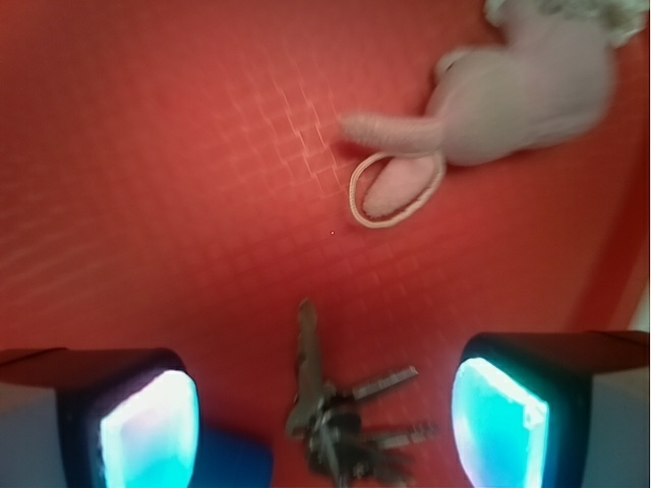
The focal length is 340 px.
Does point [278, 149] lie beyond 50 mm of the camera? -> Yes
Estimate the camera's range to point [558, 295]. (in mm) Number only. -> 131
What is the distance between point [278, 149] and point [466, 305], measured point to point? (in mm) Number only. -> 94
